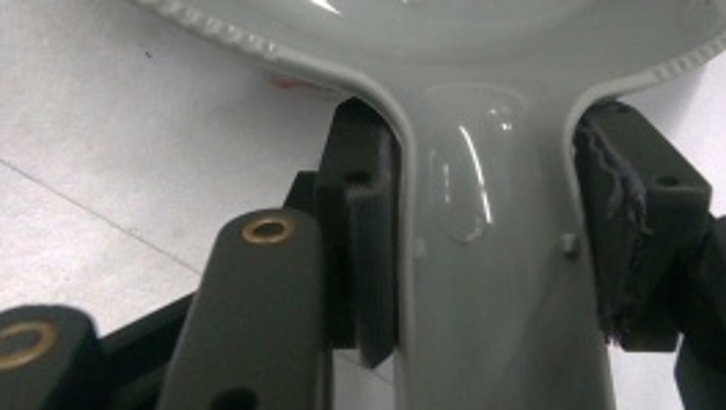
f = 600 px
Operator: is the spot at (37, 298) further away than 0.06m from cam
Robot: yes
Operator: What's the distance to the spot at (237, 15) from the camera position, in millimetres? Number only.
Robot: 94
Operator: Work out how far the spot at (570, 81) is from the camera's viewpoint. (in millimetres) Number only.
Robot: 99
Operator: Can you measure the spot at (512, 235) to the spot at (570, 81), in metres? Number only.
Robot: 0.031
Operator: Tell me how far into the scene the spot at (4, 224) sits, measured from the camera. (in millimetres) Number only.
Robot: 107
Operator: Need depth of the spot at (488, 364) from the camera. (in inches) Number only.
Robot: 3.2
